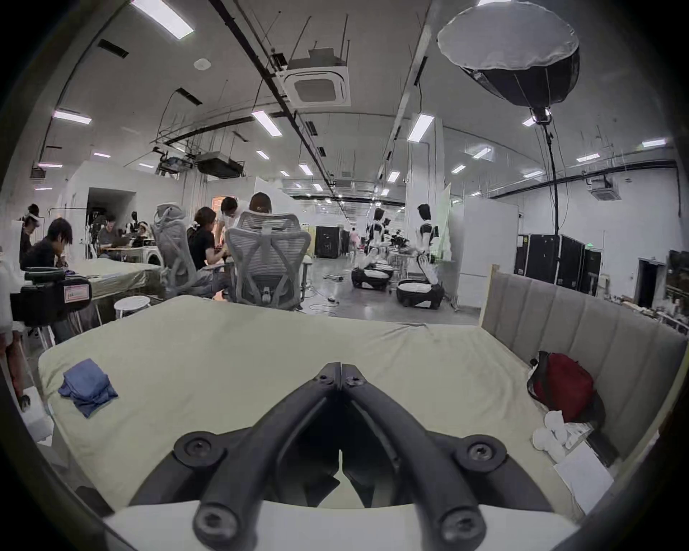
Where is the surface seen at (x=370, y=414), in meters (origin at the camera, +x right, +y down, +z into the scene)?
(0.010, 0.053, 0.066)

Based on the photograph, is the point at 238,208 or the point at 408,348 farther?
the point at 238,208

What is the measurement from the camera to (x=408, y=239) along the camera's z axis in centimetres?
281.3

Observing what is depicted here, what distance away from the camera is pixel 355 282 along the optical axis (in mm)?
3813

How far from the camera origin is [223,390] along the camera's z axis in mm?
446

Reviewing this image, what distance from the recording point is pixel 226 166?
5284 millimetres

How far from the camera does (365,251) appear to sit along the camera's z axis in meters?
4.052

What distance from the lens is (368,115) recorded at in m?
4.906

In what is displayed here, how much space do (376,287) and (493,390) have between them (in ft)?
10.797

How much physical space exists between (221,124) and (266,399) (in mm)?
5743

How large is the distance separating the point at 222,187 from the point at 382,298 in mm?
6608

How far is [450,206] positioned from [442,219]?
12.18 inches

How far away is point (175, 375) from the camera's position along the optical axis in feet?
1.438

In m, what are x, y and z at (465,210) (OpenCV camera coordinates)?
(1.804, -0.975, 2.592)

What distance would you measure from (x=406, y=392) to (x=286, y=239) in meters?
0.944

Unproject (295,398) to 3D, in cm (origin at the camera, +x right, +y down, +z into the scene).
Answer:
(-2.1, 5.2, 7.5)

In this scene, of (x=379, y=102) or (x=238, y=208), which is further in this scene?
(x=379, y=102)

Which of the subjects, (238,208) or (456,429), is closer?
(456,429)

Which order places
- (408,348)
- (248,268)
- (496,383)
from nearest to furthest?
(496,383), (408,348), (248,268)

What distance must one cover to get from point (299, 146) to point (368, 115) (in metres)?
2.526

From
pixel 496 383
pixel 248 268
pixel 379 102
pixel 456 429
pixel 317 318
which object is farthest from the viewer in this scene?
pixel 379 102

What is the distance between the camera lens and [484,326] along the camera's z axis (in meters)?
0.975

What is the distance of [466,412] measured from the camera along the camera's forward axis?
417mm
